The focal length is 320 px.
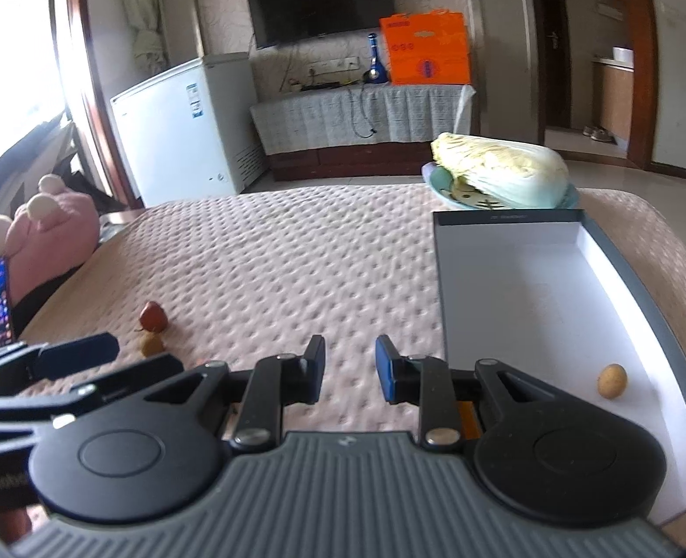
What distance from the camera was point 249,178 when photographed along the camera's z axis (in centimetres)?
190.4

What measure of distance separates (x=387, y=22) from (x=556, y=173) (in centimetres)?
143.1

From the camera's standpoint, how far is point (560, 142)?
199.2cm

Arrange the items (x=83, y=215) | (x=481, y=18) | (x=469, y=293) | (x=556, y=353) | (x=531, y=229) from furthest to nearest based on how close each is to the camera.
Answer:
(x=481, y=18) > (x=83, y=215) > (x=531, y=229) > (x=469, y=293) > (x=556, y=353)

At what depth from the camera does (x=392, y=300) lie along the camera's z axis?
28.5 centimetres

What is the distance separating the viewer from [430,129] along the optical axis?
152.1cm

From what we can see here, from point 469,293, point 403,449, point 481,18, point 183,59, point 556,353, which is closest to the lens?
point 403,449

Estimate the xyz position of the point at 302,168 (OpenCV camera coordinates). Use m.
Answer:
(-0.247, -0.659, 1.859)

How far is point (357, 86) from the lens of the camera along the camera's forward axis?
1.548 m

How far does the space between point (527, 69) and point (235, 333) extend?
2.132 m

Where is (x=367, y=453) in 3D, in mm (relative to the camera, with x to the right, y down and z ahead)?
(4, 32, 53)

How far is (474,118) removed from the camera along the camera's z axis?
1.690 meters

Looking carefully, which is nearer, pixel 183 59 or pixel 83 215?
pixel 83 215

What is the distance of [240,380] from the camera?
3.47 inches

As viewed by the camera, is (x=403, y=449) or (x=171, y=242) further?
(x=171, y=242)

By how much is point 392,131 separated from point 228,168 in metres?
0.943

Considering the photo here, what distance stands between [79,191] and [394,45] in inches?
64.02

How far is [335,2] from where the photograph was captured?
4.696 ft

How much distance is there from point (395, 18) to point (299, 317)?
5.179ft

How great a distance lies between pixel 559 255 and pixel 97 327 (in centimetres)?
53.6

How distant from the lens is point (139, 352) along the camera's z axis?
0.896 feet

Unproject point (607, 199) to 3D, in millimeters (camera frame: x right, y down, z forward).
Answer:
(405, -116, 363)

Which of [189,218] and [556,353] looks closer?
[556,353]
